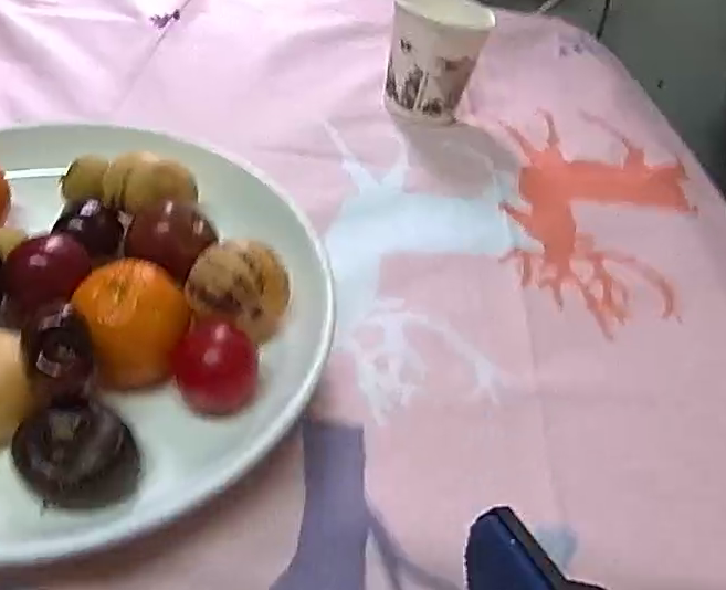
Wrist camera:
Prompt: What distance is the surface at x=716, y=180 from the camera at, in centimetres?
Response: Looks like 129.7 centimetres.

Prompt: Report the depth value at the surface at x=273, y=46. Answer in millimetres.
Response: Approximately 528 millimetres.

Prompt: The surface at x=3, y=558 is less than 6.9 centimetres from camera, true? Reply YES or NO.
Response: NO

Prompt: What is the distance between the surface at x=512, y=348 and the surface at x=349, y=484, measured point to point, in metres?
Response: approx 0.107 metres

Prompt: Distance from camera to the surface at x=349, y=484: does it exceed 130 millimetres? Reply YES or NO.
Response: YES

